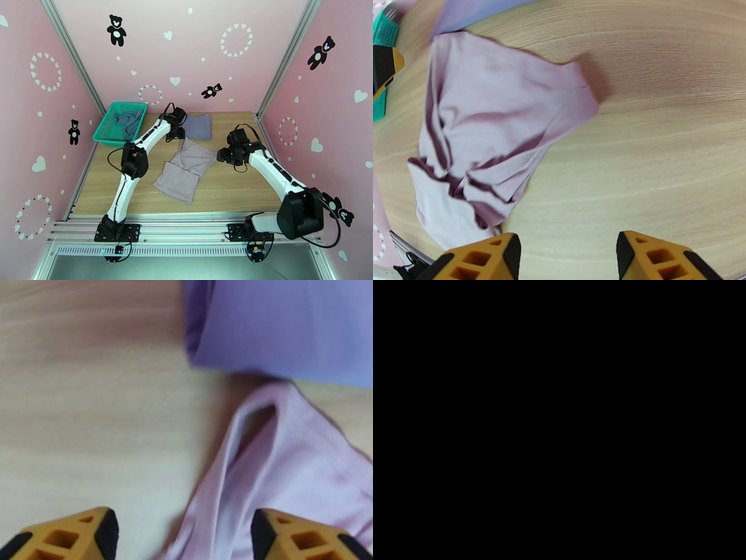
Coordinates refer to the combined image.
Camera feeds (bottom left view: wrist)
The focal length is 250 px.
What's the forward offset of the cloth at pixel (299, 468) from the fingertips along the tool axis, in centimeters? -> 7.7
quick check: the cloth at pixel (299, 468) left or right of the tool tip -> right
